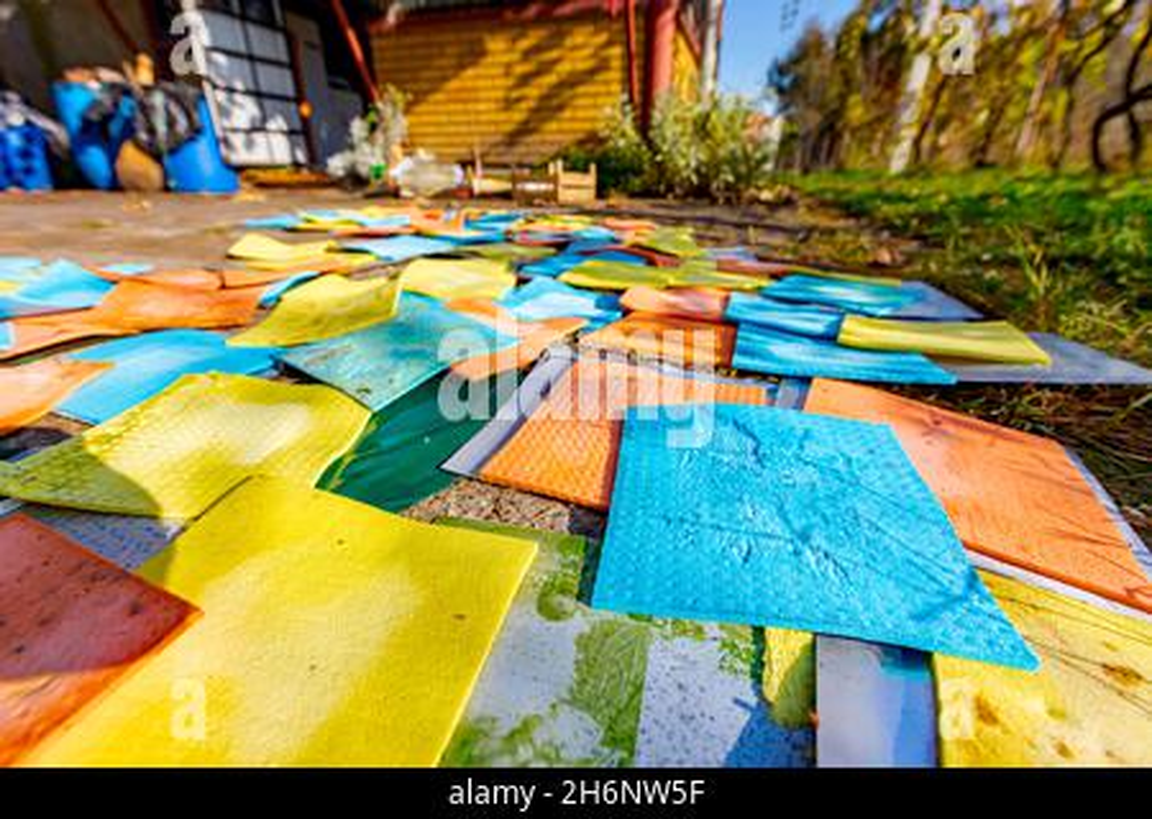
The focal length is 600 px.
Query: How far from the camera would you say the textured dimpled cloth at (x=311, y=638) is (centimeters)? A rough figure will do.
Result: The depth is 22 centimeters.
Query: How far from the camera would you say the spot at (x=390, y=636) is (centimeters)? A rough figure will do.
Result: The depth is 22 centimeters.
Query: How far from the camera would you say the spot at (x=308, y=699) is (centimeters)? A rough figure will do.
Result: The depth is 21 centimeters.
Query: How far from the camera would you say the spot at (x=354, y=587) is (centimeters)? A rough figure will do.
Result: The depth is 23 centimeters.
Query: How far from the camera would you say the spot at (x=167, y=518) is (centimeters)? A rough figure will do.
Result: The depth is 25 centimeters.
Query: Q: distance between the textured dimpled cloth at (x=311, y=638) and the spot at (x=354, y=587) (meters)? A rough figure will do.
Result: Around 0.02 meters, point to point.
